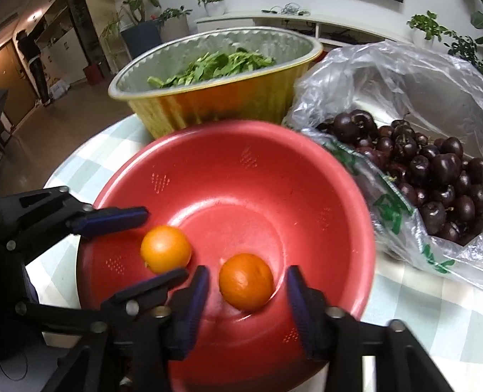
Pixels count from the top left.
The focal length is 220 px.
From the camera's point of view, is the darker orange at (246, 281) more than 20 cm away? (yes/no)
No
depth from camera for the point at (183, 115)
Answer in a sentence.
The camera is 17.3 cm from the point at (183, 115).
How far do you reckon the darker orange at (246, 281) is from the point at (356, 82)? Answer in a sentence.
It comes to 21.0 cm.
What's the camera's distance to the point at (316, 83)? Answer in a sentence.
The depth is 15.7 cm.
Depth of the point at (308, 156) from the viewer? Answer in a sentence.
It's about 14.7 cm away.
